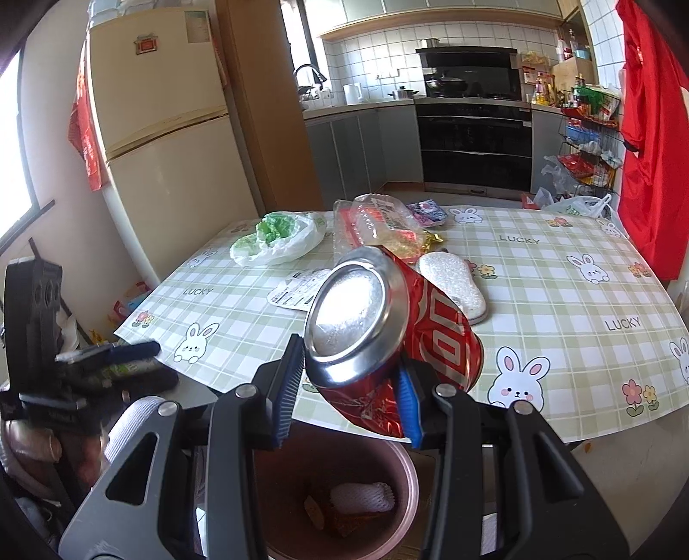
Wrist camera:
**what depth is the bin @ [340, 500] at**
36.9 cm.

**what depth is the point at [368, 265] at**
11.3 cm.

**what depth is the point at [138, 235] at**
59.7 cm.

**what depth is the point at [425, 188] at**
208.3 cm.

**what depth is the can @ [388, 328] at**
9.4 cm.

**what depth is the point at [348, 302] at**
11.1 cm.

